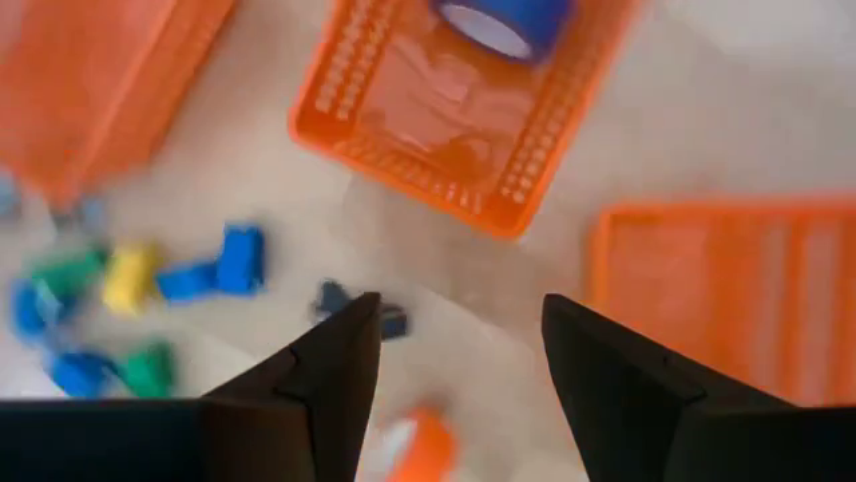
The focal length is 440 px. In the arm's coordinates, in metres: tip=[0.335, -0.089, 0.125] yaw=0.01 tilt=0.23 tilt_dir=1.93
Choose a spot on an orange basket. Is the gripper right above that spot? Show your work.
Orange basket: at (450, 121)
Going straight down, the gripper lands at: (465, 239)
Offset right in the image: about -0.008 m
Offset up in the image: about 0.064 m
Image right, in the arm's axes = (cos(yaw), sin(yaw)) = (cos(0.01), sin(0.01)) = (1.000, 0.010)
Image up, in the arm's axes = (-sin(yaw), cos(yaw)) = (-0.010, 1.000)
Move = offset right * image right + offset up * image up = -0.008 * (1.000, 0.010) + 0.064 * (-0.010, 1.000) = (-0.009, 0.064) m
Goal = tip + move = (0.335, -0.089) + (-0.009, 0.064) = (0.326, -0.025) m
Length of the move = sqrt((-0.009)^2 + 0.064^2) = 0.065 m
Lined up (within 0.02 m)? 0.065 >= 0.02, so no
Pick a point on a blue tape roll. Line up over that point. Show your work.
Blue tape roll: at (515, 26)
Going straight down, the gripper lands at: (465, 239)
Offset right in the image: about 0.019 m
Offset up in the image: about 0.096 m
Image right, in the arm's axes = (cos(yaw), sin(yaw)) = (cos(0.01), sin(0.01)) = (1.000, 0.010)
Image up, in the arm's axes = (-sin(yaw), cos(yaw)) = (-0.010, 1.000)
Move = offset right * image right + offset up * image up = 0.019 * (1.000, 0.010) + 0.096 * (-0.010, 1.000) = (0.018, 0.096) m
Goal = tip + move = (0.335, -0.089) + (0.018, 0.096) = (0.353, 0.007) m
Length of the move = sqrt(0.018^2 + 0.096^2) = 0.098 m
Already lined up (within 0.02 m)? 0.098 >= 0.02, so no
